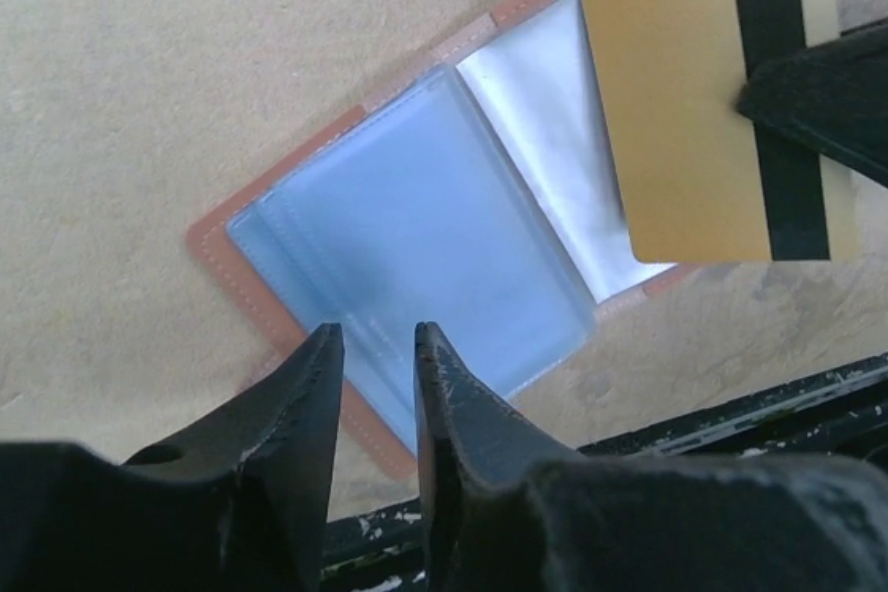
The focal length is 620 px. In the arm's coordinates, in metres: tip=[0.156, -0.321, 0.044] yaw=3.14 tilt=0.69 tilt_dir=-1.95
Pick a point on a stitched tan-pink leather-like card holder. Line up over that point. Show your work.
Stitched tan-pink leather-like card holder: pixel (420, 266)
Going straight down, the gripper lands at: (354, 304)
Error right in the image ≈ 0.019 m
Error up in the image ≈ 0.010 m
Image right, in the arm's axes = (cos(yaw), sin(yaw)) = (cos(3.14), sin(3.14)) = (-1.000, 0.002)
Image up, in the arm's axes = (-sin(yaw), cos(yaw)) = (-0.002, -1.000)
Move = error right × image right + error up × image up = 0.019 × (-1.000, 0.002) + 0.010 × (-0.002, -1.000) = (-0.019, -0.010) m
New position = tip + move = (0.156, -0.321) + (-0.019, -0.010) = (0.137, -0.331) m
Distance to move = √((-0.019)² + (-0.010)²) = 0.021 m
Already lined up (within 0.02 m)? 0.021 ≥ 0.02, so no
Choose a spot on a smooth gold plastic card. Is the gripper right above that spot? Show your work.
Smooth gold plastic card: pixel (681, 117)
Going straight down, the gripper lands at: (354, 304)
Error right in the image ≈ 0.078 m
Error up in the image ≈ 0.051 m
Image right, in the arm's axes = (cos(yaw), sin(yaw)) = (cos(3.14), sin(3.14)) = (-1.000, 0.002)
Image up, in the arm's axes = (-sin(yaw), cos(yaw)) = (-0.002, -1.000)
Move = error right × image right + error up × image up = 0.078 × (-1.000, 0.002) + 0.051 × (-0.002, -1.000) = (-0.078, -0.051) m
New position = tip + move = (0.156, -0.321) + (-0.078, -0.051) = (0.078, -0.372) m
Distance to move = √((-0.078)² + (-0.051)²) = 0.093 m
Lined up (within 0.02 m)? 0.093 ≥ 0.02, so no
